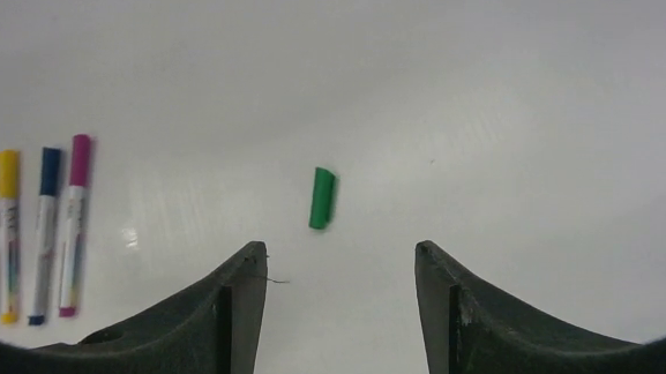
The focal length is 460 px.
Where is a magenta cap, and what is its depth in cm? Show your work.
Pixel: (80, 142)
Edge pixels: (78, 184), (82, 134)
Size in the image = √((82 - 78)² + (184 - 134)²) = 50 px
Real size ≈ 4.1 cm
Depth = focal length · real size / size in the image = 460 · 4.1 / 50 = 37.7 cm
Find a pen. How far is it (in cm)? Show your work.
Pixel: (50, 156)
Edge pixels: (38, 324), (52, 148)
Size in the image = √((52 - 38)² + (324 - 148)²) = 177 px
Real size ≈ 13.8 cm
Depth = focal length · real size / size in the image = 460 · 13.8 / 177 = 35.9 cm
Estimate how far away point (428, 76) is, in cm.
31.6
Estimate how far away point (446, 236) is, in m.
0.295
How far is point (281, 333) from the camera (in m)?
0.305
